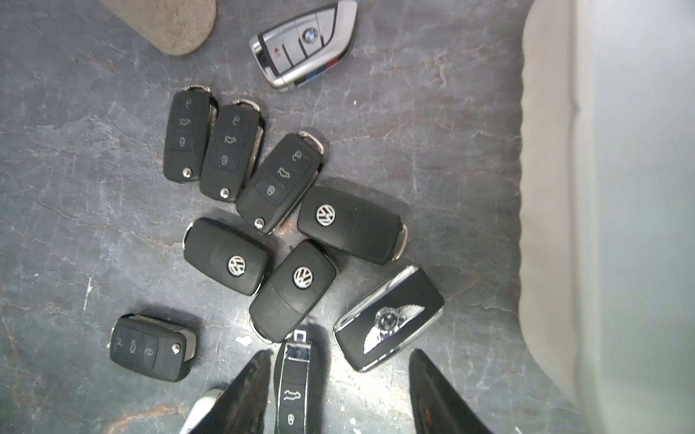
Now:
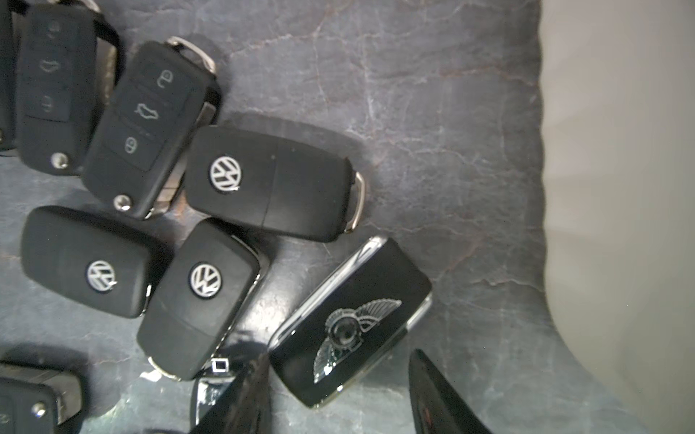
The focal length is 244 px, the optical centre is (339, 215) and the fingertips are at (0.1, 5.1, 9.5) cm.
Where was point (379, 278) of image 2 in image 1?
[411, 291]
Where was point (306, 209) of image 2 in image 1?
[371, 242]
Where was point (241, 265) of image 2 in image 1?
[326, 271]
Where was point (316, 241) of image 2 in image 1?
[374, 263]
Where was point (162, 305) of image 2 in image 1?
[273, 290]
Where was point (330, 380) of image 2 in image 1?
[374, 353]
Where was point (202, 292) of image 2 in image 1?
[300, 284]
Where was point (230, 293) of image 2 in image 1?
[316, 288]
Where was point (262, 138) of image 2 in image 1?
[350, 197]
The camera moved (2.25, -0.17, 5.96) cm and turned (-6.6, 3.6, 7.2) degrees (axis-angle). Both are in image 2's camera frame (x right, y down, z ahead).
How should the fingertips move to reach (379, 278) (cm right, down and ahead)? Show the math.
In image 1: (411, 291)
Lens distortion: small, but non-square pixels can throw off triangulation
Estimated depth ~ 8.8 cm
Right of the camera ~ 1.4 cm
Down from the camera ~ 2.1 cm
From the fingertips = (right, down, depth) - fingertips = (1.4, 2.1, 8.8) - (0.1, 5.1, 9.5) = (1.3, -3.0, -0.7) cm
Is that point where the fingertips would close? no
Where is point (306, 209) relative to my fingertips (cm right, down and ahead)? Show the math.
In image 1: (371, 242)
Lens distortion: small
Without the rotation = (371, 242) rotated by (6.6, -3.6, -7.2) degrees = (357, 211)
Parallax in x = 357 - 306 = 51 px
Pixels from centre = 357 - 339 = 18 px
Depth = (focal length * move right - pixels from centre * move ahead) / parallax = (244 * 2.25 - 18 * 5.96) / 51 = (549 - 107.28) / 51 = 441.72 / 51 = 8.7 cm
Right of the camera = (x - centre x) * depth / focal length = (306 - 339) * 8.7 / 244 = -1.2 cm
Down from the camera = (y - centre y) * depth / focal length = (209 - 215) * 8.7 / 244 = -0.2 cm
From the fingertips = (right, down, depth) - fingertips = (-1.2, -0.2, 8.7) - (0.1, 5.1, 9.5) = (-1.3, -5.3, -0.8) cm
Is that point where the fingertips would close? no
